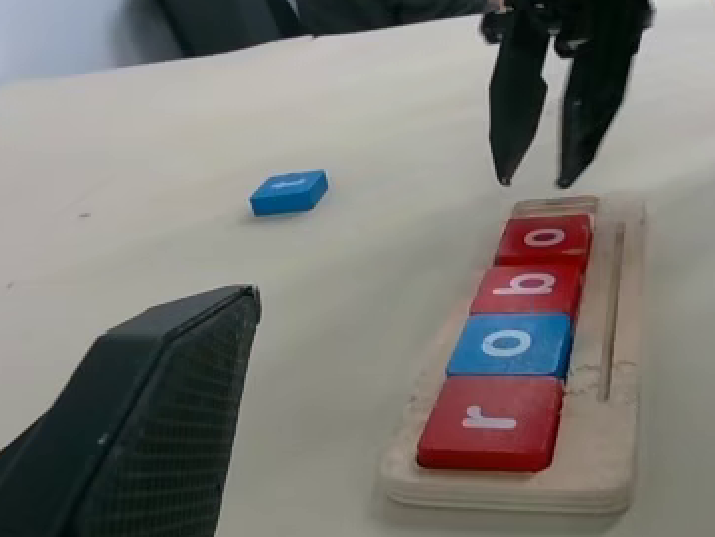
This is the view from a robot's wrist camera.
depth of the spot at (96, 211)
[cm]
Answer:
46.1 cm from the camera.
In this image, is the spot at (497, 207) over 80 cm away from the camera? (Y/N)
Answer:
N.
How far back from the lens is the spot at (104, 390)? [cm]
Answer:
7.1 cm from the camera.
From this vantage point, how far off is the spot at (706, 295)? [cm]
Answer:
About 23.9 cm.
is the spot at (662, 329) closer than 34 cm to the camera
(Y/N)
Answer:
Y.
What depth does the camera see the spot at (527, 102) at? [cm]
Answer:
It's 31.8 cm away.
